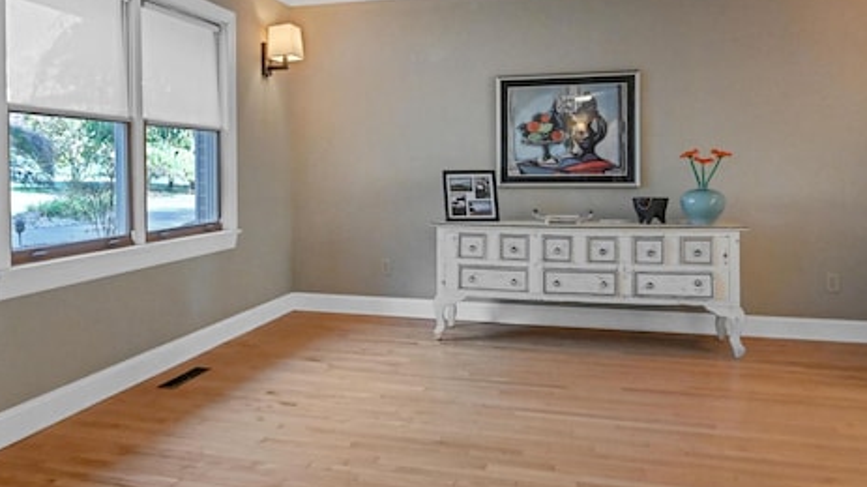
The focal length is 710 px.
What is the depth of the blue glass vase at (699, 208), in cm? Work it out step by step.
Opposite edges: (680, 204), (725, 204)
Physical span ≈ 28.6 cm
Span in the image = 725 − 680 = 45 px
Depth = focal length × physical span ÷ span in the image = 710 × 28.6 ÷ 45 = 451.2 cm
